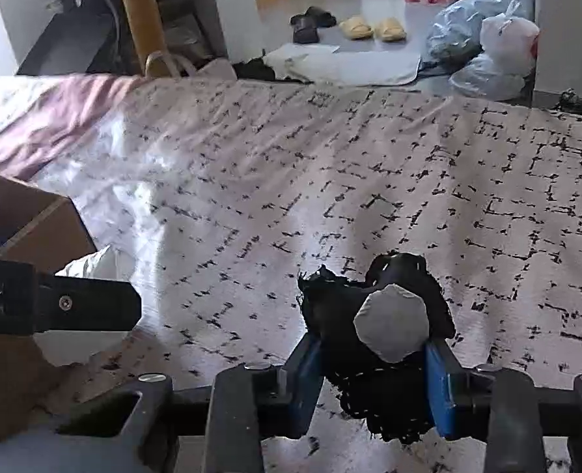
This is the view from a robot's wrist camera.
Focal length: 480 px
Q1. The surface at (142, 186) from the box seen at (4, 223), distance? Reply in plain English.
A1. The distance from the surface at (142, 186) to the box seen at (4, 223) is 14.4 centimeters.

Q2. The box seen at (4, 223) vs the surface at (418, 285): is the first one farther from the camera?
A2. Yes

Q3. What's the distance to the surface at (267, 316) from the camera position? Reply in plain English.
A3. Measured from the camera, the surface at (267, 316) is 30.7 centimeters away.

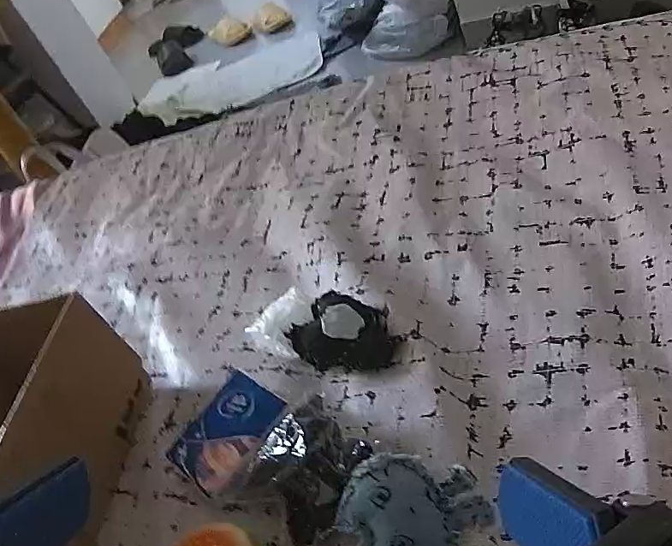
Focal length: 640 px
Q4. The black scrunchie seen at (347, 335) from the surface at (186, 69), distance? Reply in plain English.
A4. The distance from the black scrunchie seen at (347, 335) to the surface at (186, 69) is 199.8 centimeters.

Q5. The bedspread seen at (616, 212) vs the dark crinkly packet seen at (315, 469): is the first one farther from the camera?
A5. Yes

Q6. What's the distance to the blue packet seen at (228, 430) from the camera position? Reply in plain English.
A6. Measured from the camera, the blue packet seen at (228, 430) is 36.1 centimeters away.

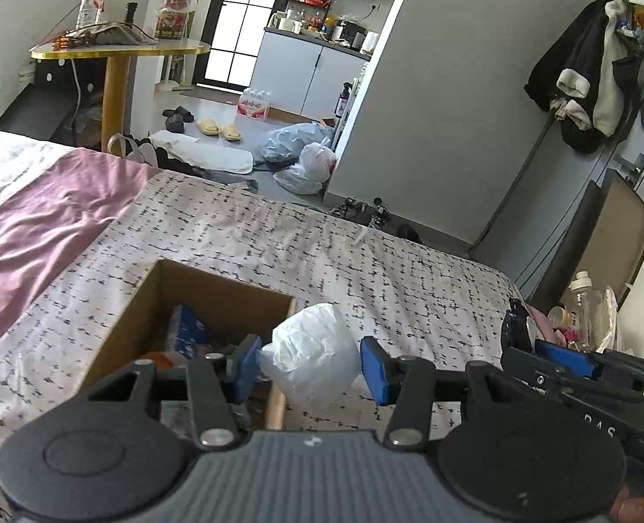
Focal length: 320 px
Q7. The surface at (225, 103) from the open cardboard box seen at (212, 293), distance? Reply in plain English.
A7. The distance from the surface at (225, 103) to the open cardboard box seen at (212, 293) is 277.1 centimeters.

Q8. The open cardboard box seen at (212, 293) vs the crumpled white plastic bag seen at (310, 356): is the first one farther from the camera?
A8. Yes

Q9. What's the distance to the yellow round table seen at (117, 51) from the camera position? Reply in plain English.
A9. Measured from the camera, the yellow round table seen at (117, 51) is 50.0 centimeters away.

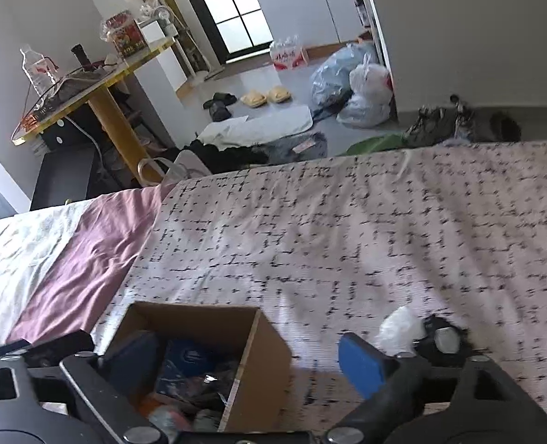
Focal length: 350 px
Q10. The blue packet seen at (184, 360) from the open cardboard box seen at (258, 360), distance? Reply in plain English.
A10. The distance from the blue packet seen at (184, 360) to the open cardboard box seen at (258, 360) is 10.4 centimeters.

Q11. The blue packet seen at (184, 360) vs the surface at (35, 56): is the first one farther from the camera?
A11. No

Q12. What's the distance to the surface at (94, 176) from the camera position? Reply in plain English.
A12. Measured from the camera, the surface at (94, 176) is 122.3 centimeters away.

